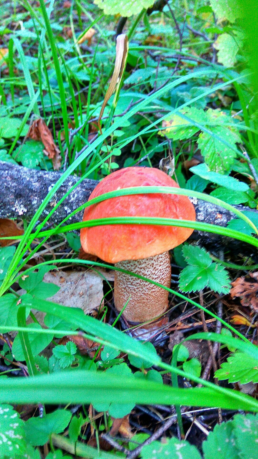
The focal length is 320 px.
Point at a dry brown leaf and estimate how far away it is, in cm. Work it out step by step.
Position in the image: (116, 72)
Edge pixels: (100, 132), (124, 33)
Apparent size = √((124 - 100)² + (132 - 33)²) = 102 px
Physical size ≈ 7.3 cm
Depth = focal length · physical size / apparent size = 320 · 7.3 / 102 = 22.9 cm
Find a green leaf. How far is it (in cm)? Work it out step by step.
Position in the image: (210, 137)
Edge pixels: (175, 114), (235, 155)
Apparent size = √((235 - 175)² + (155 - 114)²) = 73 px
Physical size ≈ 6.4 cm
Depth = focal length · physical size / apparent size = 320 · 6.4 / 73 = 28.1 cm
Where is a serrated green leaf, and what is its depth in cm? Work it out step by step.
Position in the image: (219, 178)
Edge pixels: (190, 167), (248, 189)
Apparent size = √((248 - 190)² + (189 - 167)²) = 62 px
Physical size ≈ 4.6 cm
Depth = focal length · physical size / apparent size = 320 · 4.6 / 62 = 23.7 cm
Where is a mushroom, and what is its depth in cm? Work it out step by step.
Position in the image: (138, 239)
Edge pixels: (135, 166), (141, 322)
Apparent size = √((141 - 135)² + (322 - 166)²) = 156 px
Physical size ≈ 10.3 cm
Depth = focal length · physical size / apparent size = 320 · 10.3 / 156 = 21.1 cm
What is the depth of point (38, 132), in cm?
37.0
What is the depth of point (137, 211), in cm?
20.1
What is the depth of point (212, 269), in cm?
23.2
